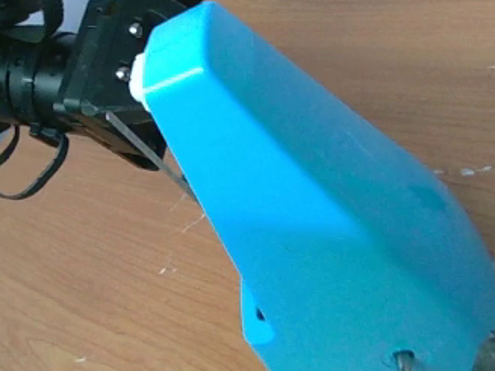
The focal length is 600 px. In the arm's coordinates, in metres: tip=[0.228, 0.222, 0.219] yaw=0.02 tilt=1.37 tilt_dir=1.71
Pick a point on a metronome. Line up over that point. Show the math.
Metronome: at (332, 223)
Going straight down, the gripper lands: below the picture
Gap right in the picture ≈ 0.010 m
Gap up in the picture ≈ 0.077 m
Picture right, in the arm's axes = (cos(yaw), sin(yaw)) = (cos(0.02), sin(0.02)) = (1.000, 0.020)
Picture up, in the arm's axes = (-sin(yaw), cos(yaw)) = (-0.020, 1.000)
Move = gap right × picture right + gap up × picture up = 0.010 × (1.000, 0.020) + 0.077 × (-0.020, 1.000) = (0.008, 0.077) m
New position = tip + move = (0.228, 0.222) + (0.008, 0.077) = (0.236, 0.299) m
Length of the move = √(0.008² + 0.077²) = 0.077 m
Lined up already (within 0.02 m)? 0.077 ≥ 0.02, so no
